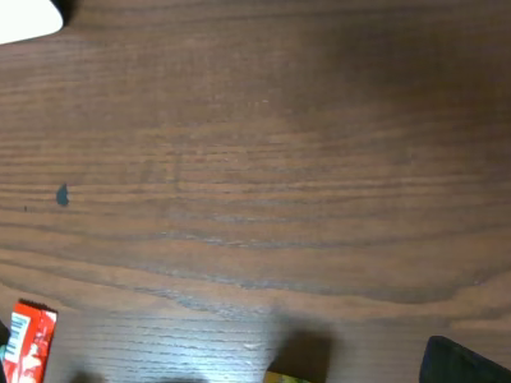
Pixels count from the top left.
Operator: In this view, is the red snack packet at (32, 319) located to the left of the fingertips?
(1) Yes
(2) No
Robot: (1)
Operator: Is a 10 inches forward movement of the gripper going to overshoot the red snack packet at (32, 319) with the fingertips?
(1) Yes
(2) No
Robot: (1)
